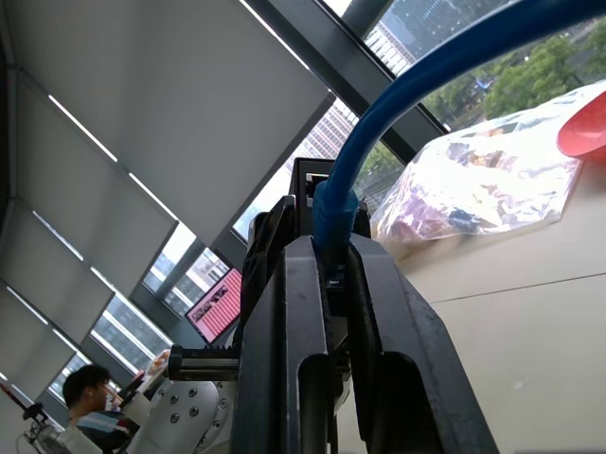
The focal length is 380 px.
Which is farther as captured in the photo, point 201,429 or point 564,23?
point 201,429

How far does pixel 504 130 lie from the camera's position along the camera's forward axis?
59.2 centimetres

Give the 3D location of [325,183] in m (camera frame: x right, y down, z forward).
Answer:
(0.006, -0.010, 0.087)

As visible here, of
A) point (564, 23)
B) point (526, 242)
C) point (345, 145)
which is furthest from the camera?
point (526, 242)

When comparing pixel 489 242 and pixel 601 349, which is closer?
pixel 601 349

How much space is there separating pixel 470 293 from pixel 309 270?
1.431 ft

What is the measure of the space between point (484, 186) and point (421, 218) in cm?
10.6

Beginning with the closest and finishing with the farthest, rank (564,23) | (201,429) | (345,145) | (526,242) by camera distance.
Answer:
(564,23)
(345,145)
(201,429)
(526,242)

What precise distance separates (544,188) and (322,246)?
49.2cm

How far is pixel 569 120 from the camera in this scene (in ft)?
1.640

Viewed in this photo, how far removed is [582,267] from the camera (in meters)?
0.339

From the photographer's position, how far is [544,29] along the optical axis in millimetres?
51

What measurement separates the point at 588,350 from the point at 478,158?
14.94 inches

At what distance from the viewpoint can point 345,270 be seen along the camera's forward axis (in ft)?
0.283

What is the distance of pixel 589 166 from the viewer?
1.457 ft

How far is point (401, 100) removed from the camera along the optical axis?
0.213ft

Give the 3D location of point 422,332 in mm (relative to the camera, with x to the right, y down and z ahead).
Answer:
(21, 18, 63)

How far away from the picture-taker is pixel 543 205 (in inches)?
17.85

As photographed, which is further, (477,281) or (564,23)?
(477,281)

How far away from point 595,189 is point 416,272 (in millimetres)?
261

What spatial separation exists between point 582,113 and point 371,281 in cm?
59.1

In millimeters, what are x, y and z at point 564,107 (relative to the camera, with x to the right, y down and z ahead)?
(393, -176, 543)

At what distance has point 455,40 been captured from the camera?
5.8 centimetres
